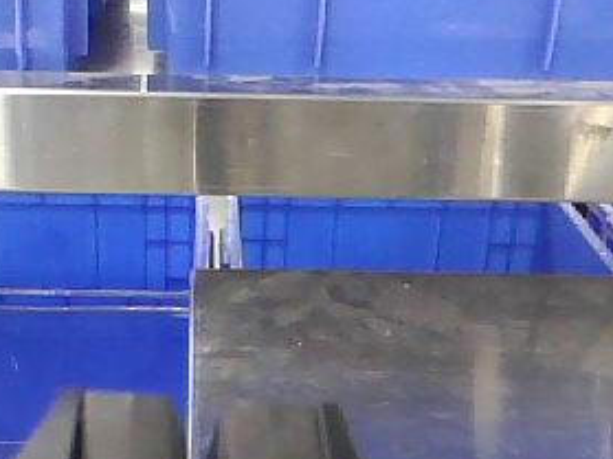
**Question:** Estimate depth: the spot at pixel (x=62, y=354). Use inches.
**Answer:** approx. 39.6 inches

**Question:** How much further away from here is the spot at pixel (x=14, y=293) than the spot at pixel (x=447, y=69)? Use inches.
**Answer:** approx. 13.3 inches

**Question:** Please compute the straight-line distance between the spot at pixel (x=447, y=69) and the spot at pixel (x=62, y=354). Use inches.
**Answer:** approx. 20.4 inches

